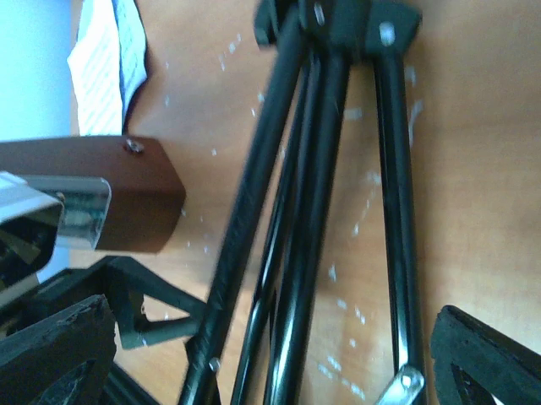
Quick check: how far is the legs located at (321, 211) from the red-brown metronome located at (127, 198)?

About 19.7 cm apart.

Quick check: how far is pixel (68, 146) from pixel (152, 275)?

About 16.1 cm apart.

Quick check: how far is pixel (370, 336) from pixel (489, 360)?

About 11.0 cm apart.

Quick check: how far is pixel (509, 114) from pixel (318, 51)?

About 8.4 cm apart.

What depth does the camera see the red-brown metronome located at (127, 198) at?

Approximately 28.5 cm.

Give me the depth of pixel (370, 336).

Depth: 17.2 cm.

